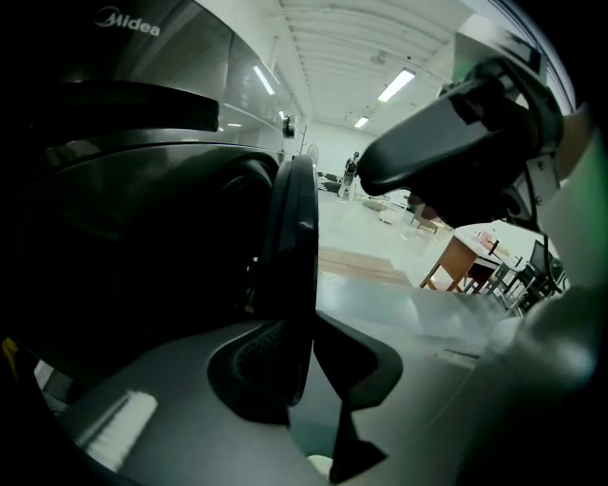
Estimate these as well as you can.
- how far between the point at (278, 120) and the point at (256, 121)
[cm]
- The distance is about 10.4 cm.
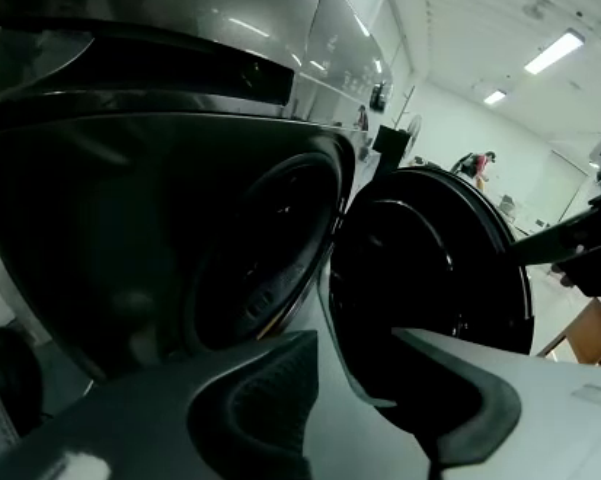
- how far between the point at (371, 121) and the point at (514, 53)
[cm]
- The distance is about 343.0 cm.
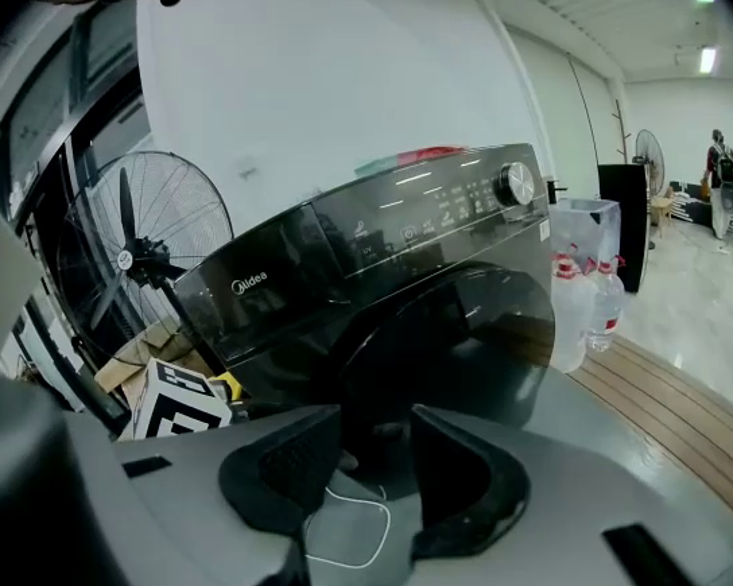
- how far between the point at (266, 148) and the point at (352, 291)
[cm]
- The distance is about 82.6 cm.
